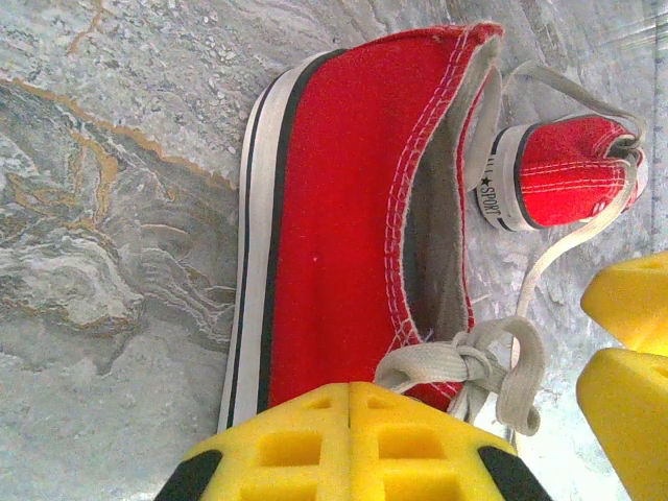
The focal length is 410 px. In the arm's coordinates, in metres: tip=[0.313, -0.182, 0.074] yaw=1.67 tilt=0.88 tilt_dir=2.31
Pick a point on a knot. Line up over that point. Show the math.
Knot: at (459, 365)
Going straight down, the gripper lands at: (260, 374)
Offset right in the image ~ 0.021 m
Offset up in the image ~ 0.008 m
Image right, in the arm's axes = (cos(yaw), sin(yaw)) = (cos(1.67), sin(1.67)) = (-0.099, 0.995)
Image up, in the arm's axes = (-sin(yaw), cos(yaw)) = (-0.995, -0.099)
Move = offset right * image right + offset up * image up = 0.021 * (-0.099, 0.995) + 0.008 * (-0.995, -0.099) = (-0.010, 0.020) m
Target = tip + move = (0.313, -0.182) + (-0.010, 0.020) = (0.303, -0.162) m
Distance to move = sqrt((-0.010)**2 + 0.020**2) = 0.022 m
Already lined up (within 0.02 m)? 0.022 >= 0.02, so no
